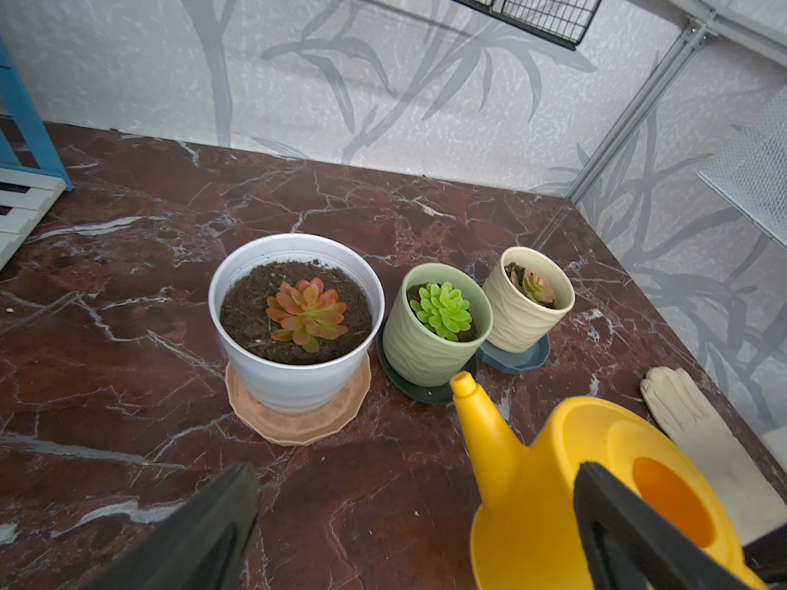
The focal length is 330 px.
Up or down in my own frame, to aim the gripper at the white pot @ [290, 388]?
In the gripper frame, pointing straight at the white pot @ [290, 388] requires the gripper to move down.
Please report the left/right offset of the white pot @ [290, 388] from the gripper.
Probably 8.7 centimeters to the left.
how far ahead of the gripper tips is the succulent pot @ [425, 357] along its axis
The succulent pot @ [425, 357] is 20.6 centimeters ahead.
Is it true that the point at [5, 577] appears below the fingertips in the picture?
Yes.
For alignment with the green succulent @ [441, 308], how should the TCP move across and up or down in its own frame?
Aligning the claw with the green succulent @ [441, 308] in the gripper's frame takes 3.1 centimeters to the right and 7.9 centimeters down.
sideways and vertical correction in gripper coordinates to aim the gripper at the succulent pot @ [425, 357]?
The in-plane displacement from the gripper axis to the succulent pot @ [425, 357] amounts to 1.4 centimeters to the right and 11.5 centimeters down.
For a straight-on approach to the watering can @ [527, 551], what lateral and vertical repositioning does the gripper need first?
It needs 6.4 centimeters to the right and 11.3 centimeters down.
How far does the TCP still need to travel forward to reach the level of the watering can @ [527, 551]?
4.0 centimeters in the pointing direction.
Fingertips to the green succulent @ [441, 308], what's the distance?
Approximately 25.1 centimeters.
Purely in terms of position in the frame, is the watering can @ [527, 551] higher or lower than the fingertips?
In the frame, the watering can @ [527, 551] appears lower than the fingertips.
